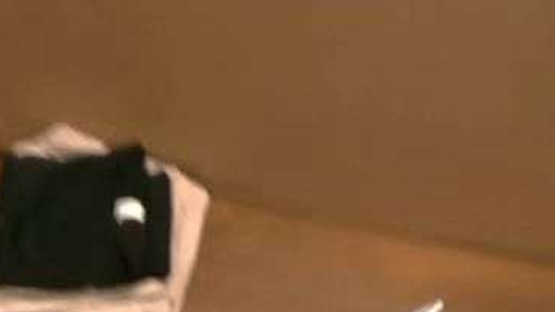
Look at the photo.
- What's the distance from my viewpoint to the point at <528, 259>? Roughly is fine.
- 0.87 m.
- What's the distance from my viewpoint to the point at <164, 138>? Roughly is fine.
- 0.78 m.
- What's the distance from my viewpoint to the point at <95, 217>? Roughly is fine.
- 0.67 m.
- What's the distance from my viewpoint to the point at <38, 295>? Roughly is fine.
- 0.63 m.
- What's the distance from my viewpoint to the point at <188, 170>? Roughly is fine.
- 0.82 m.
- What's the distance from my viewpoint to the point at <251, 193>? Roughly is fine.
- 0.84 m.
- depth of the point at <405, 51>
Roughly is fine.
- 0.62 m.
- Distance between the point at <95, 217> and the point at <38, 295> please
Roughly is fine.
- 0.12 m.
